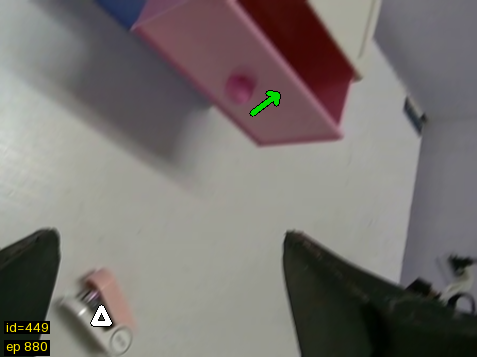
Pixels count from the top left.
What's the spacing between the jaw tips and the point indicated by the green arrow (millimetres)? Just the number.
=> 171
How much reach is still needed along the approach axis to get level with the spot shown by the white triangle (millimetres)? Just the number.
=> 48
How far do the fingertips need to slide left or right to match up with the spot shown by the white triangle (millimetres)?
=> left by 58
